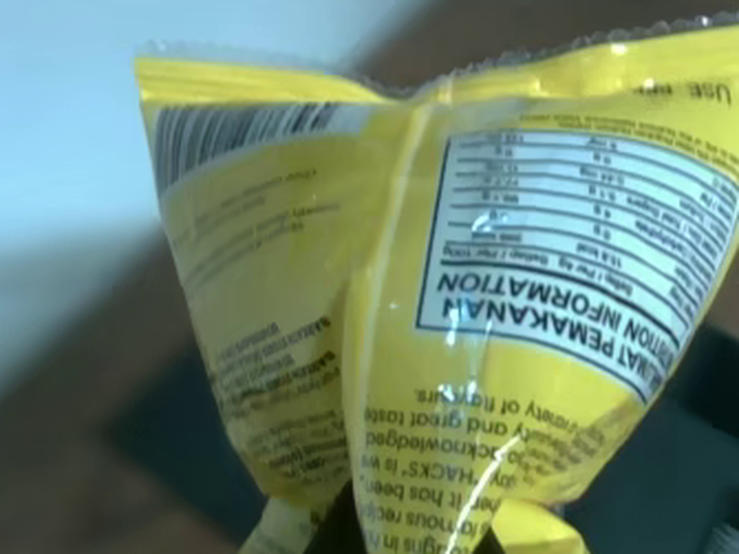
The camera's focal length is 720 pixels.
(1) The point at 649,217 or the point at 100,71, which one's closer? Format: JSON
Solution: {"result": "point at 649,217"}
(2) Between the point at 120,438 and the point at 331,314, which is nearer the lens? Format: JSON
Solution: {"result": "point at 331,314"}
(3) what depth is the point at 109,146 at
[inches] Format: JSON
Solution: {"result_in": 17.3}
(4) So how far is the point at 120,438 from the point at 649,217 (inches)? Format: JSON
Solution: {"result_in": 14.2}
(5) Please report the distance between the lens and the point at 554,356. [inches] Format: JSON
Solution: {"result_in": 3.1}
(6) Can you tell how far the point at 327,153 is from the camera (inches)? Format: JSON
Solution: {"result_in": 3.7}
